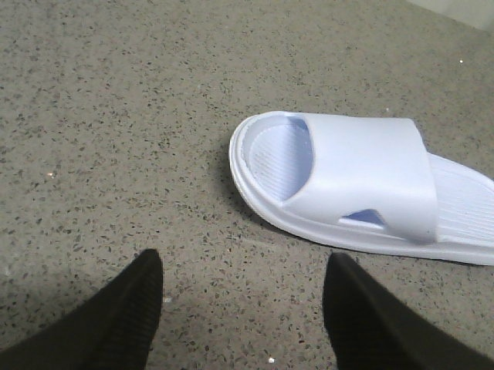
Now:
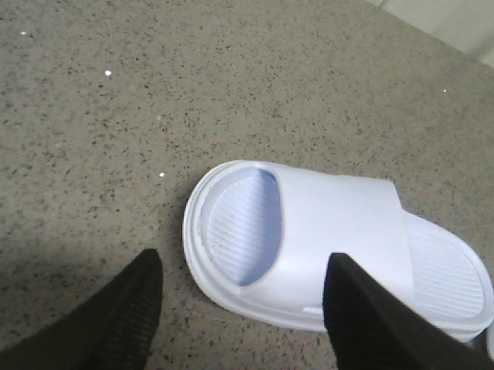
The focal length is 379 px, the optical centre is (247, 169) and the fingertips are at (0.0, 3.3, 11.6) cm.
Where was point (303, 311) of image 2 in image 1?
[340, 223]
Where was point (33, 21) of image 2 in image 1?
[90, 16]
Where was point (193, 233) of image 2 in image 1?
[238, 158]
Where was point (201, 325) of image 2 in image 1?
[252, 241]
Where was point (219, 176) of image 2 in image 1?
[255, 119]
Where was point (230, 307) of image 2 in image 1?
[275, 222]
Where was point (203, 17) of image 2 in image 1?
[228, 8]
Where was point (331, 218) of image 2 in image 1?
[356, 146]
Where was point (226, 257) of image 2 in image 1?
[267, 182]
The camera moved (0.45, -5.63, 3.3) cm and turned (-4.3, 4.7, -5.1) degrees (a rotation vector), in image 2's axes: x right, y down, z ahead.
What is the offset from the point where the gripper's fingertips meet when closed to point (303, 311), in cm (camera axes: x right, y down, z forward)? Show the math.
Same point in image 1: (340, 223)
Lens distortion: small
Corrected for the turn = (340, 223) rotated by (4.3, -4.7, 5.1) degrees = (303, 200)
Disparity in y = 200 - 311 = -111 px
Pixels from centre = 200 - 169 = 31 px
Depth = (focal length * move down - pixels from centre * move ahead) / disparity = (379 * (-5.63) - 31 * 3.3) / (-111) = (-2133.77 - 102.3) / (-111) = -2236.07 / (-111) = 20.1 cm
Right of the camera = (x - centre x) * depth / focal length = (303 - 247) * 20.1 / 379 = 3.0 cm
Down from the camera = (y - centre y) * depth / focal length = (311 - 169) * 20.1 / 379 = 7.5 cm
From the fingertips = (right, down, depth) - fingertips = (3.0, 7.5, 20.1) - (0.0, 3.3, 11.6) = (3.0, 4.2, 8.5) cm
Between the fingers? no
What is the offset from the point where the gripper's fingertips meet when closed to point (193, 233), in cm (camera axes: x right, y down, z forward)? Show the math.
Same point in image 1: (238, 158)
Lens distortion: small
Corrected for the turn = (238, 158) rotated by (4.3, -4.7, 5.1) degrees = (209, 127)
Disparity in y = 127 - 233 = -106 px
Pixels from centre = 127 - 169 = -42 px
Depth = (focal length * move down - pixels from centre * move ahead) / disparity = (379 * (-5.63) - (-42) * 3.3) / (-106) = (-2133.77 - (-138.6)) / (-106) = -1995.17 / (-106) = 18.8 cm
Right of the camera = (x - centre x) * depth / focal length = (193 - 247) * 18.8 / 379 = -2.7 cm
Down from the camera = (y - centre y) * depth / focal length = (233 - 169) * 18.8 / 379 = 3.2 cm
From the fingertips = (right, down, depth) - fingertips = (-2.7, 3.2, 18.8) - (0.0, 3.3, 11.6) = (-2.7, -0.1, 7.2) cm
Between the fingers? no
